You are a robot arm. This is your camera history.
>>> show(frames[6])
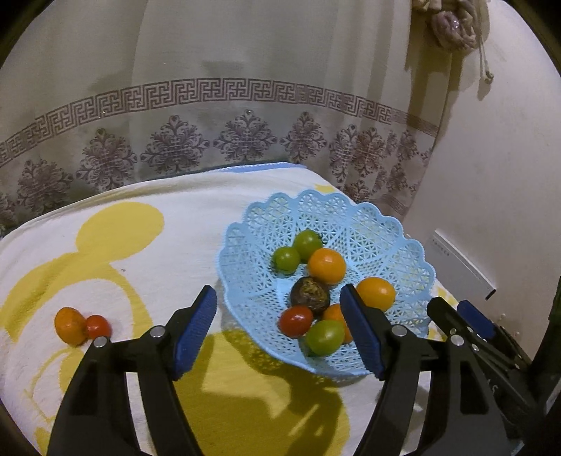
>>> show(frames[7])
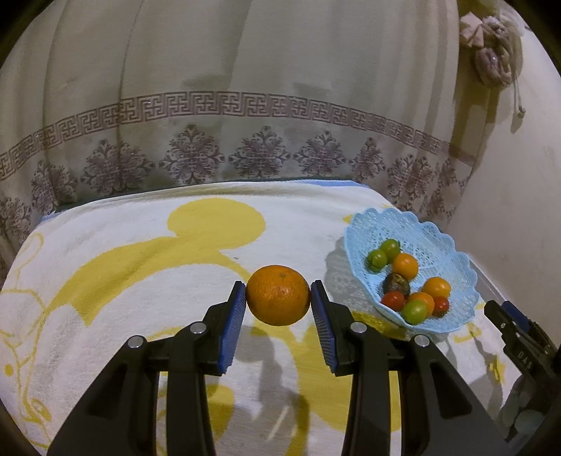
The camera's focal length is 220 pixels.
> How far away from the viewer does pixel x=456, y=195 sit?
From the lens, pixel x=456, y=195 is about 721 millimetres away.
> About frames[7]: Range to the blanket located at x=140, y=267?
Along the camera's viewing axis, the blanket located at x=140, y=267 is 226 millimetres out.
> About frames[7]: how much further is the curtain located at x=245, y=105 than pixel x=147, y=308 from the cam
The camera's distance to the curtain located at x=245, y=105 is greater than its distance to pixel x=147, y=308 by 176 millimetres.
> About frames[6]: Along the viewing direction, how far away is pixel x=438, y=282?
In camera coordinates, pixel x=438, y=282 has a depth of 242 millimetres.
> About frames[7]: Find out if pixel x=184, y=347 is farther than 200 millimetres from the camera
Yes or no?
no
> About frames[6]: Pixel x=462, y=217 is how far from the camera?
Pixel x=462, y=217 sits 668 millimetres from the camera.
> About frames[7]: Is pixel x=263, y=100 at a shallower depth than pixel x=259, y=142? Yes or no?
yes
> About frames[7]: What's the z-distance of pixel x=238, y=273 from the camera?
The camera depth at pixel x=238, y=273 is 251 millimetres.
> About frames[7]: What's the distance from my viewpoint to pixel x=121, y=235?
The depth of pixel x=121, y=235 is 257 millimetres.
